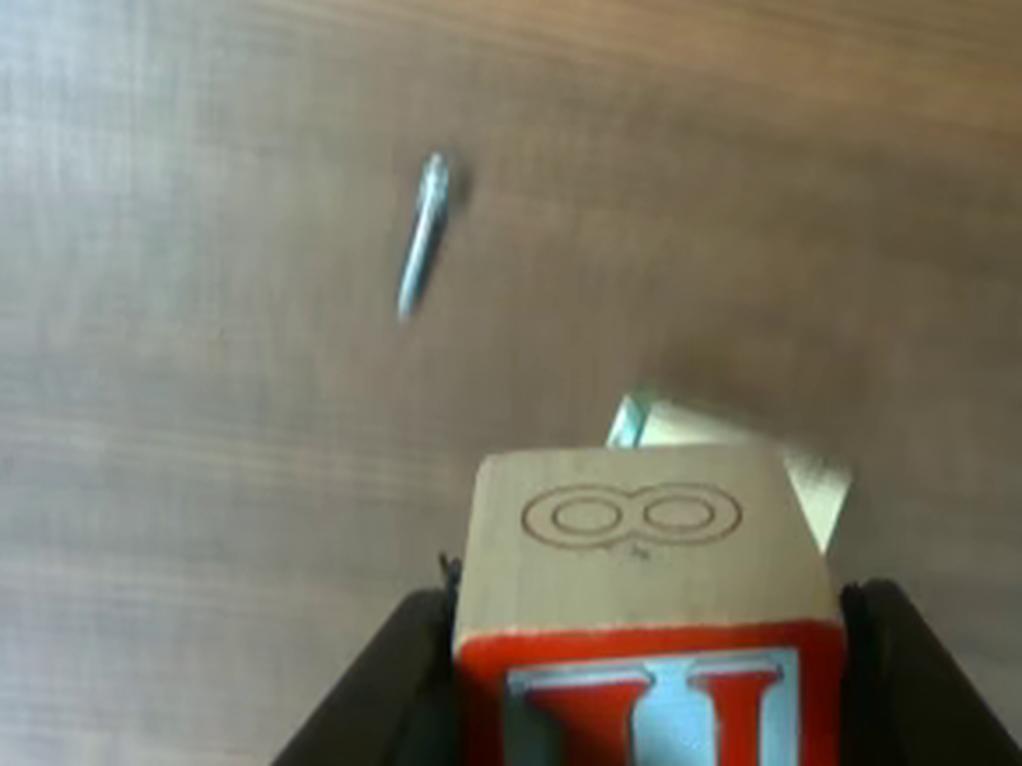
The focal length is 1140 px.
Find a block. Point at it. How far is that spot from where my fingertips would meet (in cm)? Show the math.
Where the fingertips would meet: at (661, 650), depth ≈ 9.5 cm
Block: at (645, 617), depth ≈ 8.2 cm
Ahead = object depth − fingertip depth = 8.2 − 9.5 = -1.3 cm
Right of the fingertips ≈ -0.1 cm
Down from the fingertips ≈ -0.7 cm
Total distance = √(ahead² + right² + down²) = √((-1.3)² + (-0.1)² + (-0.7)²) = 1.5 cm
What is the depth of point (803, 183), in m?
0.188
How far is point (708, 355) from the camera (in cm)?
18.6
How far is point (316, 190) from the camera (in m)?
0.178
